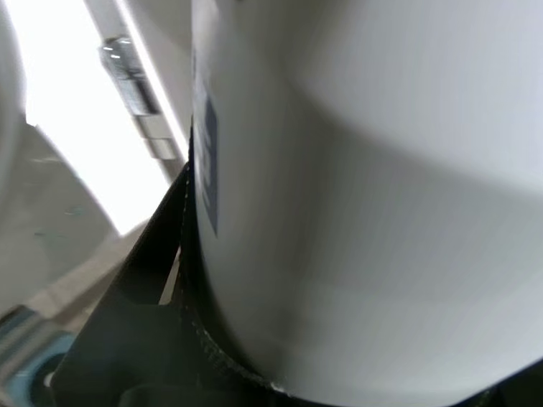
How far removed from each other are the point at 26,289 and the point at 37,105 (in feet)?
0.450

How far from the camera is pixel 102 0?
12.90 inches

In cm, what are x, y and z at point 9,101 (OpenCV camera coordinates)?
(-19.4, -7.6, 33.6)

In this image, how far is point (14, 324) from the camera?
0.703 meters

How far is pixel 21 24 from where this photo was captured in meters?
0.310

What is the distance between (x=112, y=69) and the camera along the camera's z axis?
0.359m

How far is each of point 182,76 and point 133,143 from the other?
0.085 m

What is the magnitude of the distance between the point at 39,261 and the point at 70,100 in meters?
0.125

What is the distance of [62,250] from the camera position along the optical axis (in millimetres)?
359

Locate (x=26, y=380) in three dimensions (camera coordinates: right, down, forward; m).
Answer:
(-0.321, 0.232, 0.598)

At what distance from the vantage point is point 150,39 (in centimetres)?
32.8

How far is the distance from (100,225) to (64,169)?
0.055 meters

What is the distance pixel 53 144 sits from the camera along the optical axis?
1.118 ft

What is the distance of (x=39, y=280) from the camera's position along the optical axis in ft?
1.145

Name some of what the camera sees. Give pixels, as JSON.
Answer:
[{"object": "white bottle", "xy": [415, 156]}]
